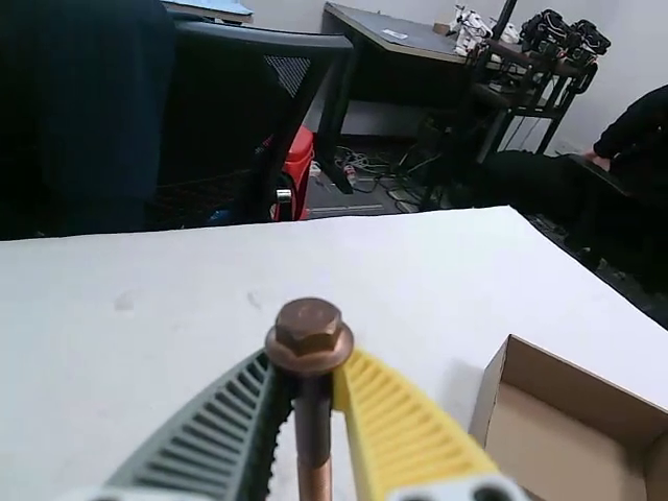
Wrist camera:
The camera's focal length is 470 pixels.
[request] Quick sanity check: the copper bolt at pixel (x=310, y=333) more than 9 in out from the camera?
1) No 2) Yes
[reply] 1
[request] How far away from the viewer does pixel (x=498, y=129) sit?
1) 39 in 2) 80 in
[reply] 2
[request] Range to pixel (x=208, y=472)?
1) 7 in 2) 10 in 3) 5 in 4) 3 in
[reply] 4
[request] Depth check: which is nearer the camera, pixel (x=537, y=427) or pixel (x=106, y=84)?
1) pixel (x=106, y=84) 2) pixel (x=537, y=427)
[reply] 2
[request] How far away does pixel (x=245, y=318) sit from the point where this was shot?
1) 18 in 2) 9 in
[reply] 1
